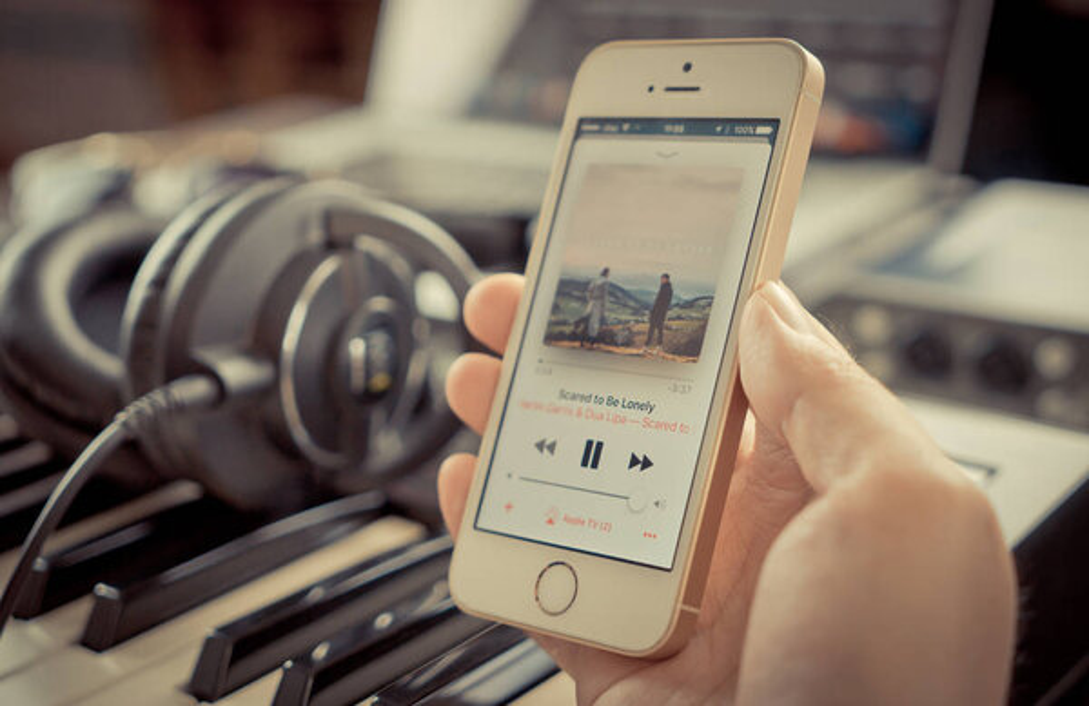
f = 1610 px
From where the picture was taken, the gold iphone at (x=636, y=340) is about 14.2 in away.
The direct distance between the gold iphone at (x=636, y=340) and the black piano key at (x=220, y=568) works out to 4.6 in.
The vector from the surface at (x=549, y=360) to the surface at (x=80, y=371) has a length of 5.2 in.
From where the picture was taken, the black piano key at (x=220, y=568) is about 15.4 in away.
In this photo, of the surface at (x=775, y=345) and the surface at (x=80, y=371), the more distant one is the surface at (x=80, y=371).
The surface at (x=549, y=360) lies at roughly 14.8 in from the camera.
